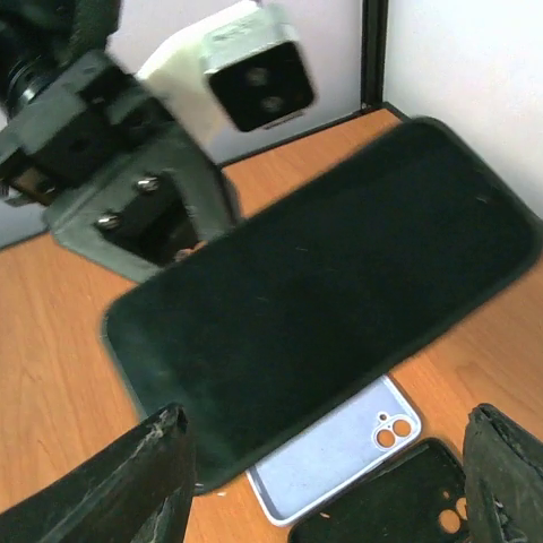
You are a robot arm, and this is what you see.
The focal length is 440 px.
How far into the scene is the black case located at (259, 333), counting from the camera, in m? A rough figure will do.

0.15 m

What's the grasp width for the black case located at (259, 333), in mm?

73 mm

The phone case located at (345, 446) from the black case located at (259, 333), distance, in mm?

272 mm

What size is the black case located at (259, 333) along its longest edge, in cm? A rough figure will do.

15 cm

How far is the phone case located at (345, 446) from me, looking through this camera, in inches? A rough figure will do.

15 in

